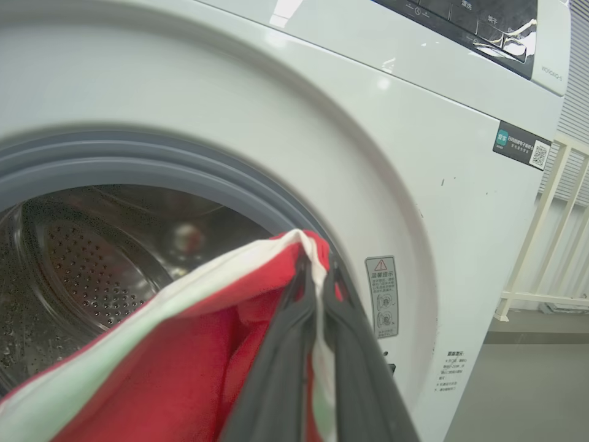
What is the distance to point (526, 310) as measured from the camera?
4.919ft

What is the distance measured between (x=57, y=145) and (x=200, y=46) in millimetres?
88

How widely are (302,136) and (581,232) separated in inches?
76.82

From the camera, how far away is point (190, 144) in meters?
0.17

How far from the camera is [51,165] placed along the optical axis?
0.16m

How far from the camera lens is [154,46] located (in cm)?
15.2

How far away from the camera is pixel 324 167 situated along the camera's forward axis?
0.583ft

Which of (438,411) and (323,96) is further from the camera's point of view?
(438,411)

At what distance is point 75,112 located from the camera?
15.8 centimetres

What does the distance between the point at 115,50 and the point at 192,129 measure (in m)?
0.05

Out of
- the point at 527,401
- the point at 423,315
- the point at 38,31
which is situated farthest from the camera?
the point at 527,401

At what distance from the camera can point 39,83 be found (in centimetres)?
15.3

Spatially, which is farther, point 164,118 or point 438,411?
point 438,411

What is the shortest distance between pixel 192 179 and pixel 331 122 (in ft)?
0.27

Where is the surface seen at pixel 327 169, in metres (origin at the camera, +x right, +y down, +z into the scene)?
(0.020, -0.030, 0.178)

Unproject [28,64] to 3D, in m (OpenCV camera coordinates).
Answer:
(-0.129, -0.076, 0.150)

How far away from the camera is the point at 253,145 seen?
0.17 m
